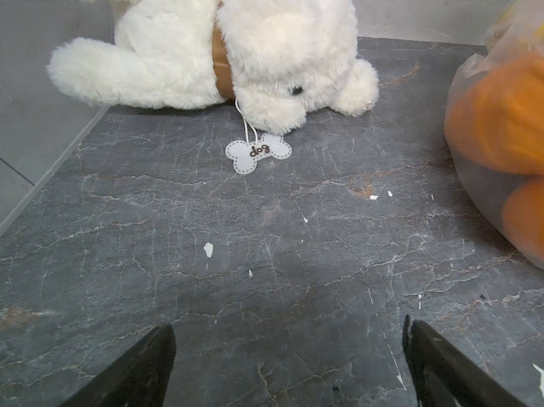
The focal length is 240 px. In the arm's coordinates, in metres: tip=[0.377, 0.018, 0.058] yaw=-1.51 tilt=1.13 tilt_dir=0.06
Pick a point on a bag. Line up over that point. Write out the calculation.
Bag: at (539, 111)
Going straight down, the gripper lands at: (290, 357)
Gap right in the picture ≈ 0.122 m
Gap up in the picture ≈ 0.086 m
Picture right, in the arm's axes = (cos(yaw), sin(yaw)) = (cos(-1.51), sin(-1.51)) = (0.061, -0.998)
Picture up, in the arm's axes = (-sin(yaw), cos(yaw)) = (0.998, 0.061)
Move = gap right × picture right + gap up × picture up = 0.122 × (0.061, -0.998) + 0.086 × (0.998, 0.061) = (0.093, -0.117) m
New position = tip + move = (0.377, 0.018) + (0.093, -0.117) = (0.470, -0.099) m
Length of the move = √(0.093² + (-0.117)²) = 0.149 m
Already lined up (within 0.02 m)? 0.149 ≥ 0.02, so no
